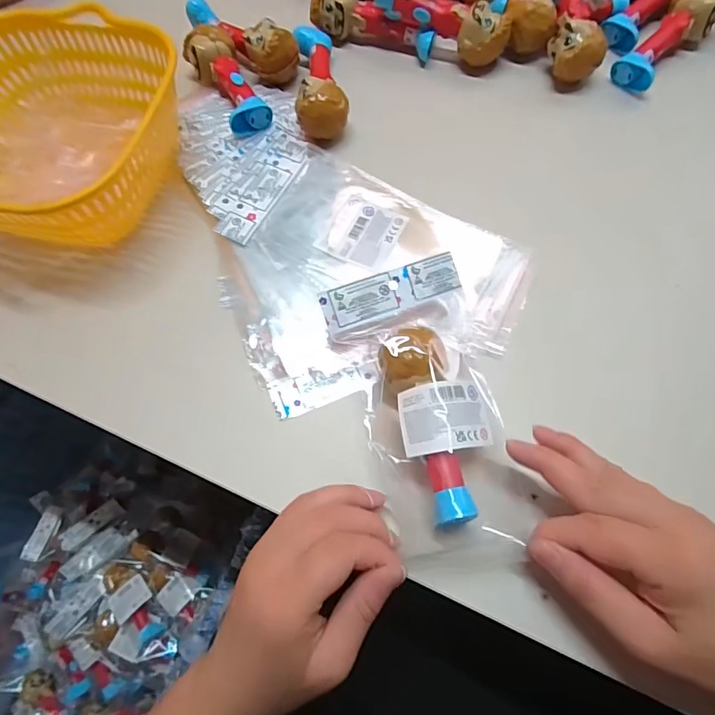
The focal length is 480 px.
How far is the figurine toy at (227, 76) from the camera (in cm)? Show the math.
Edges: (194, 27), (262, 131)
Real span ~ 11.0 cm
Span in pixels = sqrt((262 - 194)**2 + (131 - 27)**2) = 124 px
Distance = focal length * real span / span in pixels = 480 * 11.0 / 124 = 42.6 cm
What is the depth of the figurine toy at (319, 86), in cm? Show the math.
Edges: (317, 28), (319, 143)
Real span ~ 10.2 cm
Span in pixels = sqrt((319 - 317)**2 + (143 - 28)**2) = 115 px
Distance = focal length * real span / span in pixels = 480 * 10.2 / 115 = 42.6 cm
